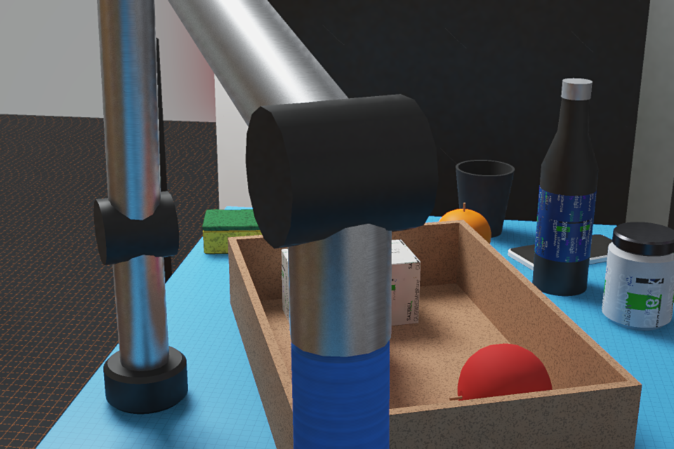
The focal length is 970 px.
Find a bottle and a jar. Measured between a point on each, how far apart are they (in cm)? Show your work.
Bottle: pixel (566, 198), depth ≈ 102.0 cm
Jar: pixel (639, 276), depth ≈ 95.3 cm
Offset in the image plane ≈ 9.6 cm
Depth offset = 102.0 - 95.3 = 6.7 cm
Straight-line distance = √(offset in the image plane² + depth offset²) = √(9.6² + 6.7²) = 11.7 cm
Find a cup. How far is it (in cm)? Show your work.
Pixel: (485, 190)
Edges: (457, 191), (507, 202)
Size in the image = √((507 - 457)² + (202 - 191)²) = 51 px
Real size ≈ 6.3 cm
Distance = focal length × real size / size in the image = 970 × 6.3 / 51 = 119.8 cm
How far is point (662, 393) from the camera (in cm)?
85.7
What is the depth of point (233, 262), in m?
0.974
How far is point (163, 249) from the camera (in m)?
0.786
